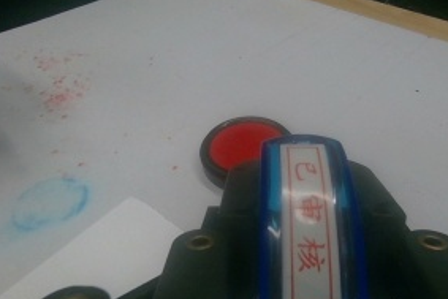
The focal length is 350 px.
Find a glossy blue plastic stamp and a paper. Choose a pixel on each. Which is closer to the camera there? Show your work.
Glossy blue plastic stamp: pixel (312, 249), depth ≈ 7.6 cm
Paper: pixel (114, 257), depth ≈ 20.3 cm
Compare the depths: 7.6 < 20.3
Closer to the camera: glossy blue plastic stamp
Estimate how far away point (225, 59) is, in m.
0.356
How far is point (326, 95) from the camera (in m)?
0.309
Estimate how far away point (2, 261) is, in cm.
20.3
